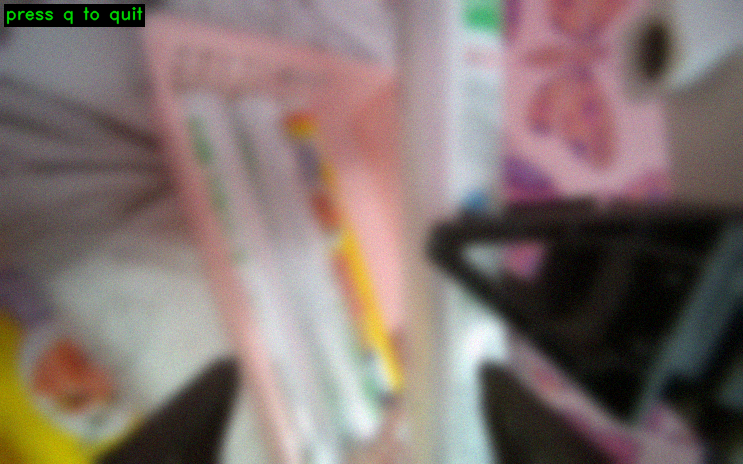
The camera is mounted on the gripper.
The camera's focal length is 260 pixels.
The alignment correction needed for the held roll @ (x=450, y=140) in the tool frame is 4.1 centimeters to the right and 6.8 centimeters up.
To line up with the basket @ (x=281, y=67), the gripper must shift left.
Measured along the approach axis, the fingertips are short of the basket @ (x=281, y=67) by 17.8 centimeters.
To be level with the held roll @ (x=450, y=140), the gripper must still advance 5.8 centimeters.
